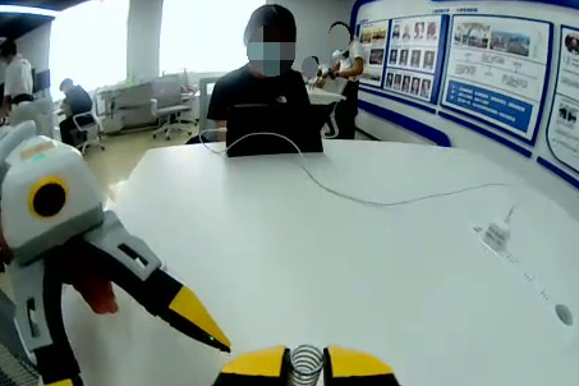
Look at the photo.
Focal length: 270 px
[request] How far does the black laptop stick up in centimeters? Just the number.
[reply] 10.5
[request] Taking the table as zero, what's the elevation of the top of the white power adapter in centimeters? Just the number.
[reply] 4.2
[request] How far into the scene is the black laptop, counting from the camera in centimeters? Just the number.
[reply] 57.9
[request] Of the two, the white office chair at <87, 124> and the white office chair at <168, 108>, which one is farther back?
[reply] white office chair at <168, 108>
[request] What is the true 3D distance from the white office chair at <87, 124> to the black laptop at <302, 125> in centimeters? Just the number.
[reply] 385.9
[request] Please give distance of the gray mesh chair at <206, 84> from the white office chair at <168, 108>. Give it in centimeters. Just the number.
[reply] 284.6
